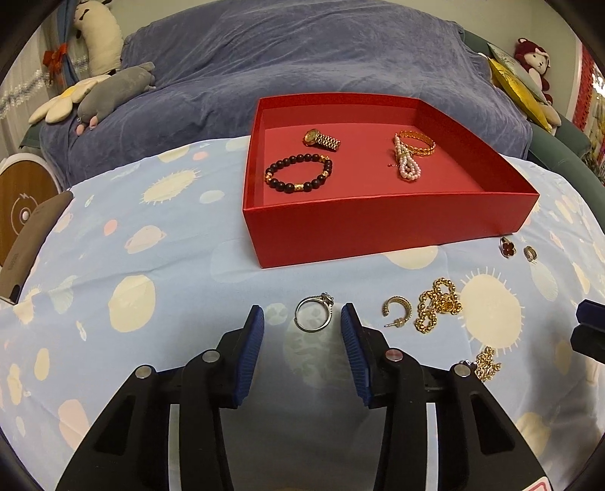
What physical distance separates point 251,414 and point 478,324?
14.6cm

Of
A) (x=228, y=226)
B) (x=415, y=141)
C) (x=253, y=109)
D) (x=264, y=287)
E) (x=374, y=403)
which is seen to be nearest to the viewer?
(x=374, y=403)

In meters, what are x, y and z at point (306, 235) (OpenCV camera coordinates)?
(0.001, -0.010, 0.128)

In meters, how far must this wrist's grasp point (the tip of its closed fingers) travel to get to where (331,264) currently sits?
0.036

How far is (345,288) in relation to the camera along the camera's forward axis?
0.137 m

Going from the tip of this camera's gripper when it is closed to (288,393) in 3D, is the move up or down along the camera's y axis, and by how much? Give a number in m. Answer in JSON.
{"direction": "down", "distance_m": 0.034}

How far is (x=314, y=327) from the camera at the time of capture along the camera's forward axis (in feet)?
0.406

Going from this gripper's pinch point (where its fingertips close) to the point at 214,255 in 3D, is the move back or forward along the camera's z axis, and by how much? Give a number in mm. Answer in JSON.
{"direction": "forward", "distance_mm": 23}

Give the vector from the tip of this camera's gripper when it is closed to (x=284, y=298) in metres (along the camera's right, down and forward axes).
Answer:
(-0.011, -0.009, 0.004)

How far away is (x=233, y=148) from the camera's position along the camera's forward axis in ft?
0.852

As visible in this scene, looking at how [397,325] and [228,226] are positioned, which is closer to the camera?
[397,325]

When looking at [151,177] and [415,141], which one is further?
[415,141]

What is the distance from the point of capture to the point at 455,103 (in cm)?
57.8

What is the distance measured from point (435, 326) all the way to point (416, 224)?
6.4 cm

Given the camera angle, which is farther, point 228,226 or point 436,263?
point 228,226

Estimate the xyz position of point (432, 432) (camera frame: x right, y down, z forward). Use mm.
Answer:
(67, 93, 81)

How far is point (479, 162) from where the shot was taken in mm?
192

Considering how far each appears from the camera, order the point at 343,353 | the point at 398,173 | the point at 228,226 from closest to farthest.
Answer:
the point at 343,353 → the point at 228,226 → the point at 398,173

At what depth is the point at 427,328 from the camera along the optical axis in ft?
0.389

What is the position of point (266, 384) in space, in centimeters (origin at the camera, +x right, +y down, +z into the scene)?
(-1.9, 6.6, 10.4)

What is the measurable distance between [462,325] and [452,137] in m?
0.238

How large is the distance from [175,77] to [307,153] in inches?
42.78

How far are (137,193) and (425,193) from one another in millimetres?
273

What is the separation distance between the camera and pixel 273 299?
0.134 meters

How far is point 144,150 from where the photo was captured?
0.605 m

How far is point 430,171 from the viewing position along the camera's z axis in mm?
218

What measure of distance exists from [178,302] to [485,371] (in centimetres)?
19.8
